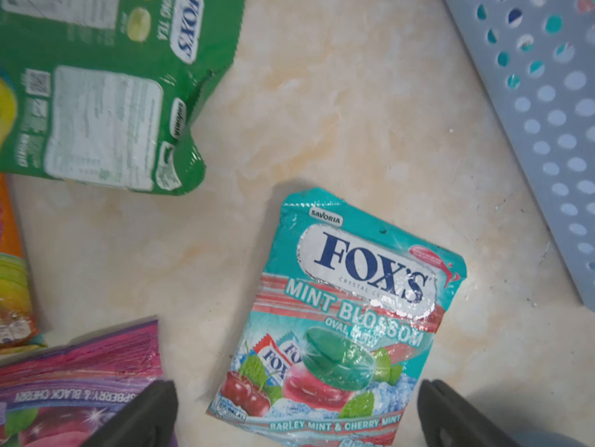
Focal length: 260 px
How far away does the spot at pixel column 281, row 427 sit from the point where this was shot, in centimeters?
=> 16.4 centimeters
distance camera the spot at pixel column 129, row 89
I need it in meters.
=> 0.147 meters
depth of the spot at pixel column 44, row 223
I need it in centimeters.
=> 16.3 centimeters
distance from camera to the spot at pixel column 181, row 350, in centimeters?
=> 17.6 centimeters
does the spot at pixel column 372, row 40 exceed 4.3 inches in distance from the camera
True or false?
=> true
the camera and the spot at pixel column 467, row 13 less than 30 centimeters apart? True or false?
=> true
